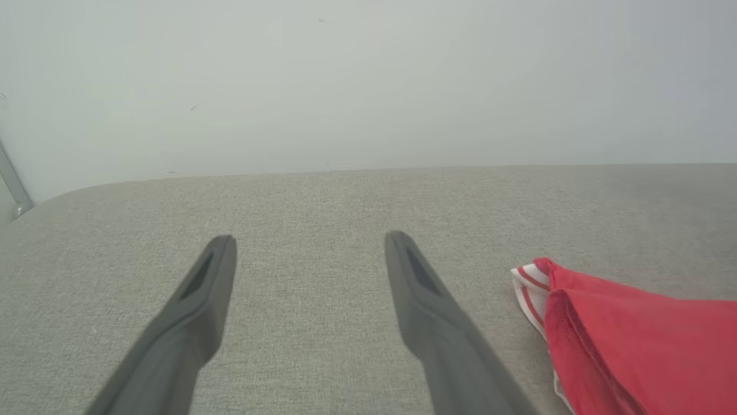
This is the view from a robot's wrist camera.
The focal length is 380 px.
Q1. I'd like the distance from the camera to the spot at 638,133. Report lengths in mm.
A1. Approximately 693 millimeters.

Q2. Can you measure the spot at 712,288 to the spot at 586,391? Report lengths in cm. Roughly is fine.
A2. Looks like 18 centimeters.

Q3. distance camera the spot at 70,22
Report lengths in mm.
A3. Approximately 497 millimeters.

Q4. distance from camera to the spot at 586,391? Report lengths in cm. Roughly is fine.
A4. Depth: 21 centimeters.

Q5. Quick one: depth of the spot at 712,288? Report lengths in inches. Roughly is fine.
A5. The depth is 12 inches.

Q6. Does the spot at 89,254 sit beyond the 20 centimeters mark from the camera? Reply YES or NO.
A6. YES

